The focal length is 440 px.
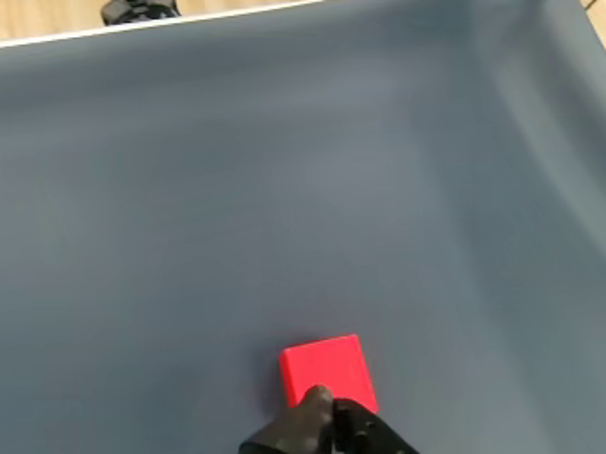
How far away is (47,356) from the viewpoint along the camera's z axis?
160 millimetres

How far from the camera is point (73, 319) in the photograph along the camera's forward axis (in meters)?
0.167

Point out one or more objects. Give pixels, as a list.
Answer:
- cube (328, 372)

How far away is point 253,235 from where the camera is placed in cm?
19.2

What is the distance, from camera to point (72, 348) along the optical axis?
16.3 centimetres

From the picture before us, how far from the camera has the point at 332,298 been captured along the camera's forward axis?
187 millimetres

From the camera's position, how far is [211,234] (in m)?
0.189

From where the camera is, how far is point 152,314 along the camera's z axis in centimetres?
17.3
